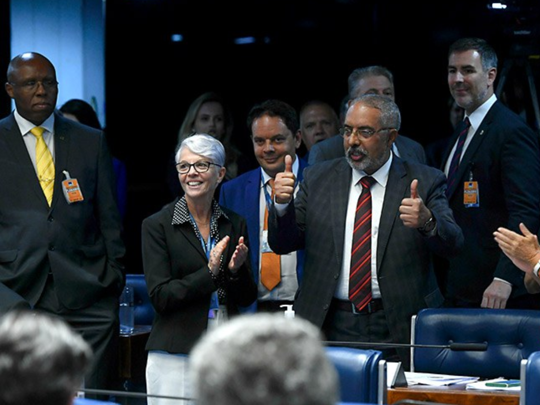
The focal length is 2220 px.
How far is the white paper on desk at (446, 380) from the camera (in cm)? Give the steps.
Edges: (405, 377), (478, 380)
Real span ≈ 26.1 cm
Span in pixels = √((478 - 405)² + (380 - 377)²) = 73 px
Depth = focal length · real span / span in pixels = 2220 · 26.1 / 73 = 793.7 cm
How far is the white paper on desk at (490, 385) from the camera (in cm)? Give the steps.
Edges: (466, 384), (521, 385)
Real span ≈ 18.8 cm
Span in pixels = √((521 - 466)² + (385 - 384)²) = 55 px
Depth = focal length · real span / span in pixels = 2220 · 18.8 / 55 = 758.8 cm
